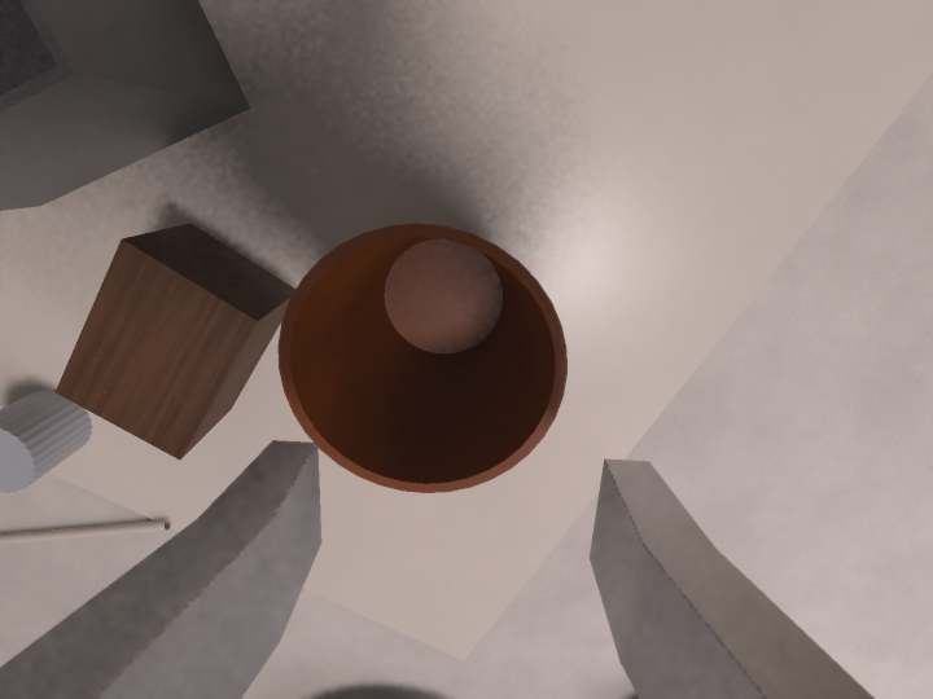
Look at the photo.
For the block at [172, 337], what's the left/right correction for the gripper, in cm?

9.4 cm to the left.

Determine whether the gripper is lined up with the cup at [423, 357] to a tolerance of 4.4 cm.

Yes.

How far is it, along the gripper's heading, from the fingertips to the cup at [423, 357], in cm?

About 10.8 cm.

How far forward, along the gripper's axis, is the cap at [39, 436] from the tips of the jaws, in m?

About 0.097 m.

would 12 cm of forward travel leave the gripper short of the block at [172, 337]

No.

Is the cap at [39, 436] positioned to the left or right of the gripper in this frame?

Left.

